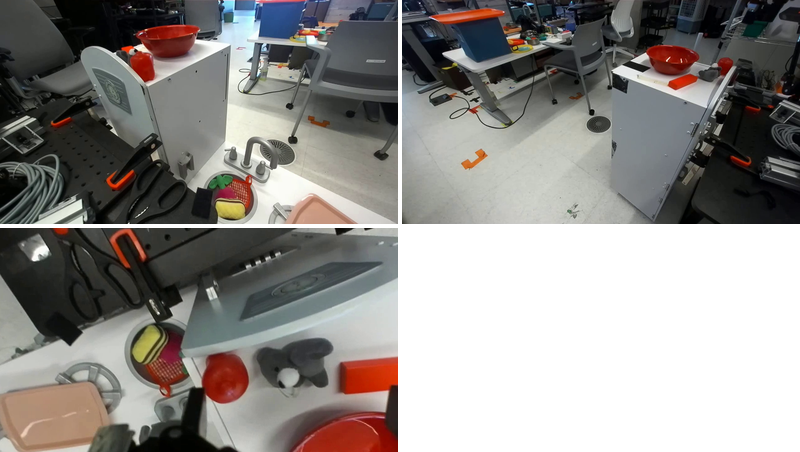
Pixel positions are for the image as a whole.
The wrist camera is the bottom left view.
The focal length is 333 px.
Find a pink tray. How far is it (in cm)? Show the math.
Position in the image: (52, 416)
Edges: (0, 424), (105, 409)
Span in pixels = √((105 - 0)² + (424 - 409)²) = 106 px
Physical span ≈ 23.2 cm
Depth = focal length · physical span / span in pixels = 333 · 23.2 / 106 = 72.9 cm
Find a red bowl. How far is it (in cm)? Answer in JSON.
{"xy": [339, 441], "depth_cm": 35.0}
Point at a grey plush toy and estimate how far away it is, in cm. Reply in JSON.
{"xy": [296, 363], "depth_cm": 27.9}
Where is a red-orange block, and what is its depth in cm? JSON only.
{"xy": [390, 373], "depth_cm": 31.2}
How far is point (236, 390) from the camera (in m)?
0.275
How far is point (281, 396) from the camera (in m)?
0.330
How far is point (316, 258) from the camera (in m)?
0.423
